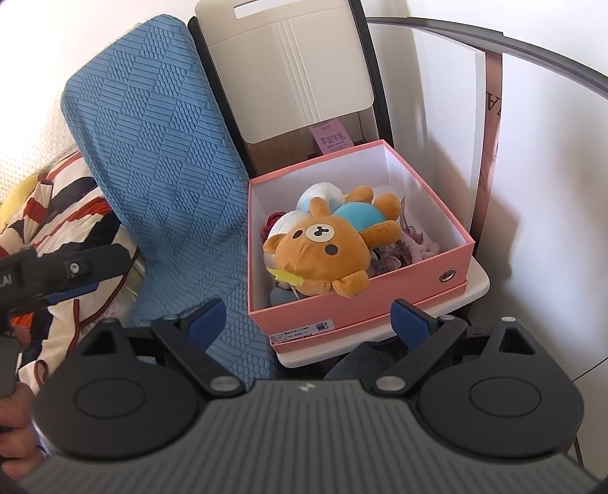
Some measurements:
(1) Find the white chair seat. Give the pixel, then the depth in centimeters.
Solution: 471,289, 39 cm
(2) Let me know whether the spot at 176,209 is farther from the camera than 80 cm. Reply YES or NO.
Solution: NO
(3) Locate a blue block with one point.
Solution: I can't answer that: there isn't a blue block in the photo.
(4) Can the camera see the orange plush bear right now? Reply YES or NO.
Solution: YES
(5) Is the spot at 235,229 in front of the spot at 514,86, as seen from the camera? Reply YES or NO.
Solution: NO
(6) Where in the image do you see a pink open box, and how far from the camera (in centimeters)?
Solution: 361,304, 35 cm
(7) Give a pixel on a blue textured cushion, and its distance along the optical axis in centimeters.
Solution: 163,152, 47 cm
